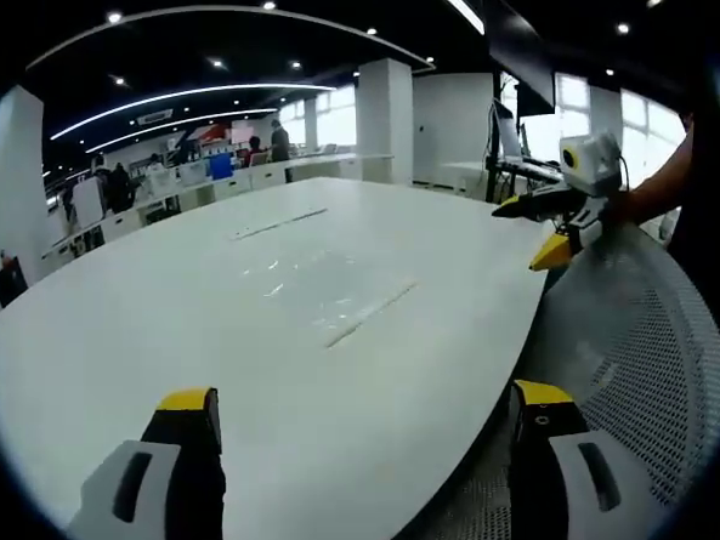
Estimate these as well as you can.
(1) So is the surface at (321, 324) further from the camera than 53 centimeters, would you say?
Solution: nope
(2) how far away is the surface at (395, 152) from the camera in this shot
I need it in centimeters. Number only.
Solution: 408.5
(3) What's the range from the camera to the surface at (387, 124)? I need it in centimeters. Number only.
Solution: 386.5
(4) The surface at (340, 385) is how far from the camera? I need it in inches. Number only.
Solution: 8.5
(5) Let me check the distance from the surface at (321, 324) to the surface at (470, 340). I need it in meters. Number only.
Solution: 0.171
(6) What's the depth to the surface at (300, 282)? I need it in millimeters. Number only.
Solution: 383
